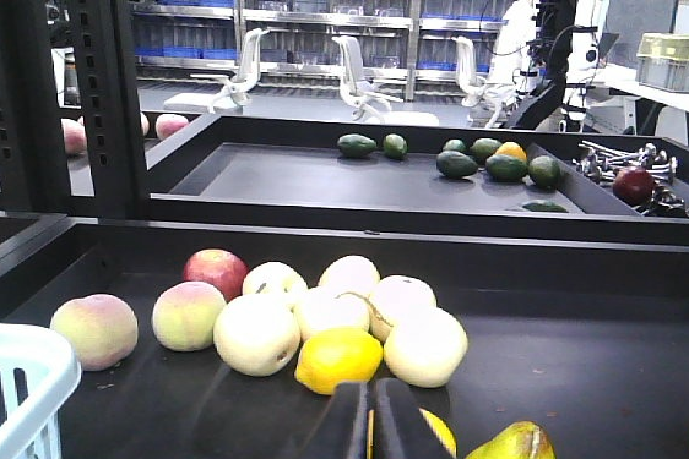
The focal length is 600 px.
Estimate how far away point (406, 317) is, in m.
0.62
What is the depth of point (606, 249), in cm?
82.0
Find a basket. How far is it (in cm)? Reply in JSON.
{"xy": [28, 366], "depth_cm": 38.2}
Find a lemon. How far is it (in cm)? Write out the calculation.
Location: (341, 354)
Edges: (295, 374), (379, 343)
Span in pixels = √((379 - 295)² + (374 - 343)²) = 90 px
True span ≈ 8.8 cm
Distance = focal length × true span / span in pixels = 600 × 8.8 / 90 = 58.7 cm
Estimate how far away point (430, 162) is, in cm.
149.8
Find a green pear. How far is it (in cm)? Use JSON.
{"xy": [519, 455], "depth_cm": 41.7}
